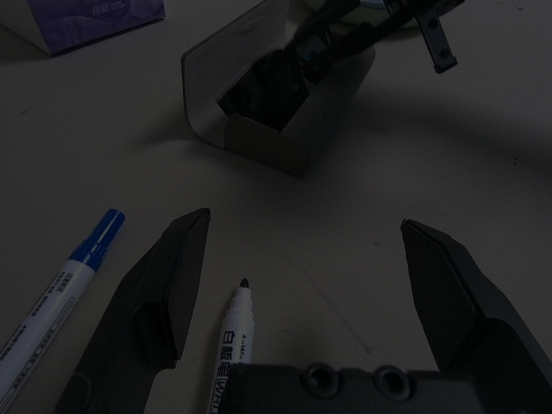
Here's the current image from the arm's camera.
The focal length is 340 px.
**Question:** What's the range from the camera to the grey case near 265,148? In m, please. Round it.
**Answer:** 0.21 metres

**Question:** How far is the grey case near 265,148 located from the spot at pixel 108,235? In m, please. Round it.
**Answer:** 0.10 metres

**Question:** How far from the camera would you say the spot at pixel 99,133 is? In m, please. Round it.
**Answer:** 0.23 metres

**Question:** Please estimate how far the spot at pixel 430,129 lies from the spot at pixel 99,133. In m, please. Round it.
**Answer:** 0.24 metres

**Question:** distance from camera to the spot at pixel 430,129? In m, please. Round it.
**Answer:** 0.26 metres

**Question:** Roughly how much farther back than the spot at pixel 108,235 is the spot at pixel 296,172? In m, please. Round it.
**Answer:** 0.05 metres

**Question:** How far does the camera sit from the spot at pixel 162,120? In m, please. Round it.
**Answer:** 0.24 metres

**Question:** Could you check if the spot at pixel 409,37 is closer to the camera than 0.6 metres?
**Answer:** Yes

